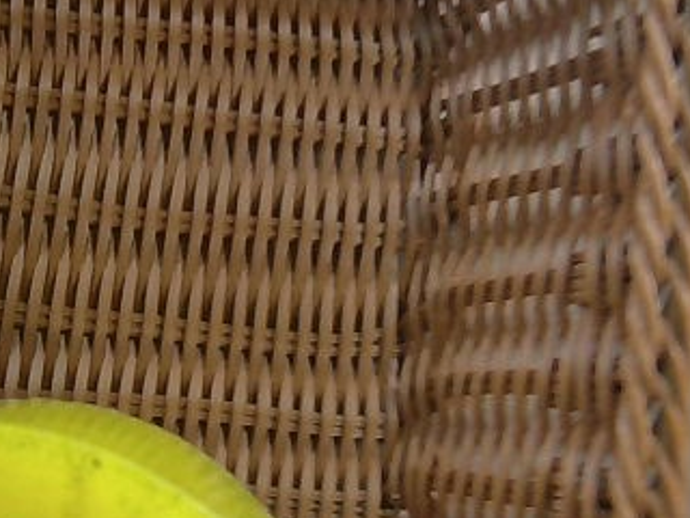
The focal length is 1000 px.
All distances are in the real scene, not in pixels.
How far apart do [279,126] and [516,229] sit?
0.203 ft

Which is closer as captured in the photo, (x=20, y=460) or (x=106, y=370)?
(x=20, y=460)

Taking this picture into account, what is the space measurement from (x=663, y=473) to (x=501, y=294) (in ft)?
0.16

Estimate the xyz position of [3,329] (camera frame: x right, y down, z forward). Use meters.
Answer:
(-0.077, 0.016, 0.222)

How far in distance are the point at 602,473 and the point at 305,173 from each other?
0.313 feet

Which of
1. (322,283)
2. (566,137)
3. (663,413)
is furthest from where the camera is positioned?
(322,283)

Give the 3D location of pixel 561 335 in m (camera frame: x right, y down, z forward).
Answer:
(0.044, 0.016, 0.213)

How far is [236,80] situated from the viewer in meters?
0.24

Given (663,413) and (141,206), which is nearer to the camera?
(663,413)

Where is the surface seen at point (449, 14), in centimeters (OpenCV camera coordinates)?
(2.6, -6.1, 25.3)

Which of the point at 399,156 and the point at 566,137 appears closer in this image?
the point at 566,137

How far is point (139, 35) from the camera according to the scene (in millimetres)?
238

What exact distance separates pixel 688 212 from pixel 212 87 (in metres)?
0.11

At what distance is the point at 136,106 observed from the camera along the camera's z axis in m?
0.23

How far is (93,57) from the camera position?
23.6 centimetres

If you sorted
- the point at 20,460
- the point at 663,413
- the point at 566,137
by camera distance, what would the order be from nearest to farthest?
the point at 20,460
the point at 663,413
the point at 566,137

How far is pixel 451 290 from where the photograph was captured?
238 mm

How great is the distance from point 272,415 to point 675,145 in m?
0.10

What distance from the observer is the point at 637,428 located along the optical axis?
199 millimetres

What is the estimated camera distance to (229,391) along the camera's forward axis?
0.24m

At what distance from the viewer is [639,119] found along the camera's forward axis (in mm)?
208

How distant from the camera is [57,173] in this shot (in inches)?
9.09
